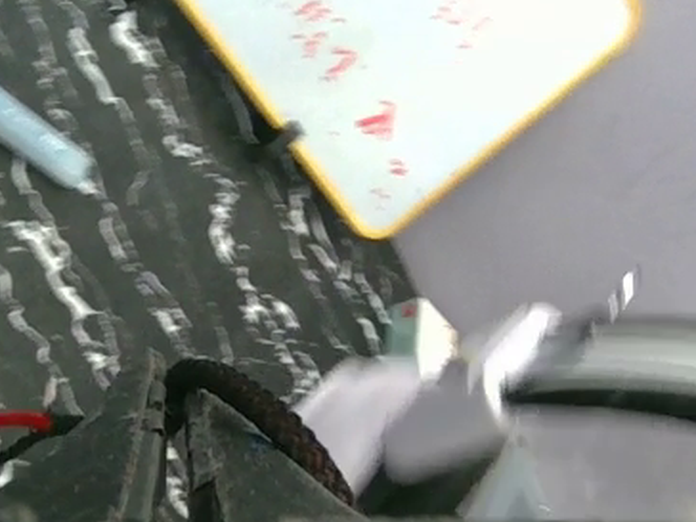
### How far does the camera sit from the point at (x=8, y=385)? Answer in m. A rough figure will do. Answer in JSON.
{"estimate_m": 0.38}

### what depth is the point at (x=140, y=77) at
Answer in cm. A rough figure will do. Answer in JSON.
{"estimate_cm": 54}

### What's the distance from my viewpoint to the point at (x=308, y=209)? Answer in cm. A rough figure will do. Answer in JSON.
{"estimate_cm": 68}

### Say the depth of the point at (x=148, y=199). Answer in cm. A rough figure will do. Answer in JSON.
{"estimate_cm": 51}

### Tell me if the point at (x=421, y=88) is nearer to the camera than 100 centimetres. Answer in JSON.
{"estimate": true}

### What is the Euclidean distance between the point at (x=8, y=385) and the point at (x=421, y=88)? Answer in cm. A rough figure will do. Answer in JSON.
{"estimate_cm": 41}

